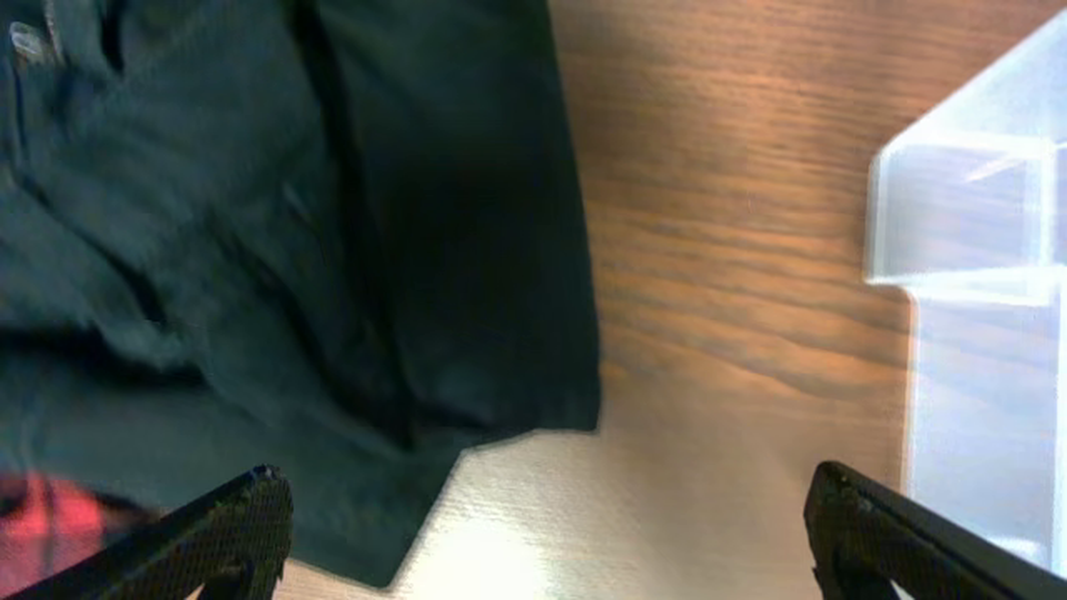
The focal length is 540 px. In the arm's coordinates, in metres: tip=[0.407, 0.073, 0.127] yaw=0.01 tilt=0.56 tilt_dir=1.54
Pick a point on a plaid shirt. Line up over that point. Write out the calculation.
Plaid shirt: at (60, 522)
Going straight down, the gripper lands at: (526, 421)
Offset right in the picture ≈ -0.163 m
Offset up in the picture ≈ -0.034 m
Picture right, in the arm's axes = (cos(yaw), sin(yaw)) = (cos(0.01), sin(0.01)) = (1.000, 0.010)
Picture up, in the arm's axes = (-sin(yaw), cos(yaw)) = (-0.010, 1.000)
Move = offset right × picture right + offset up × picture up = -0.163 × (1.000, 0.010) + (-0.034) × (-0.010, 1.000) = (-0.163, -0.036) m
Target = tip + move = (0.407, 0.073) + (-0.163, -0.036) = (0.244, 0.037) m
Length of the move = √((-0.163)² + (-0.036)²) = 0.167 m
Lined up already (within 0.02 m)? 0.167 ≥ 0.02, so no
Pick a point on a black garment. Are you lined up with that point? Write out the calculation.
Black garment: at (297, 290)
Going straight down, the gripper lands at: (526, 421)
Offset right in the picture ≈ -0.076 m
Offset up in the picture ≈ 0.046 m
Picture right, in the arm's axes = (cos(yaw), sin(yaw)) = (cos(0.01), sin(0.01)) = (1.000, 0.010)
Picture up, in the arm's axes = (-sin(yaw), cos(yaw)) = (-0.010, 1.000)
Move = offset right × picture right + offset up × picture up = -0.076 × (1.000, 0.010) + 0.046 × (-0.010, 1.000) = (-0.076, 0.045) m
Target = tip + move = (0.407, 0.073) + (-0.076, 0.045) = (0.331, 0.118) m
Length of the move = √((-0.076)² + 0.045²) = 0.088 m
Lined up (within 0.02 m)? 0.088 ≥ 0.02, so no
